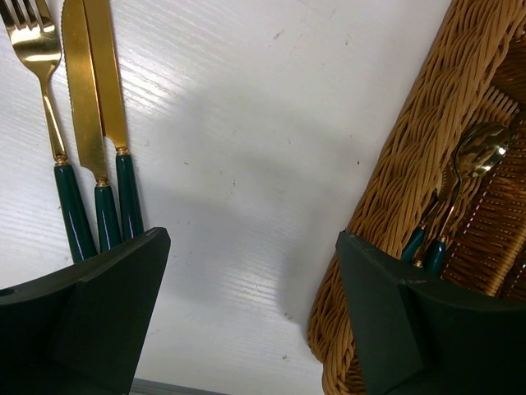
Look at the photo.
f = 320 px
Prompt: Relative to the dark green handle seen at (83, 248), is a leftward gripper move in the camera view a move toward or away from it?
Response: toward

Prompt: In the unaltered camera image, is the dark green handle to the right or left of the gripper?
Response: left

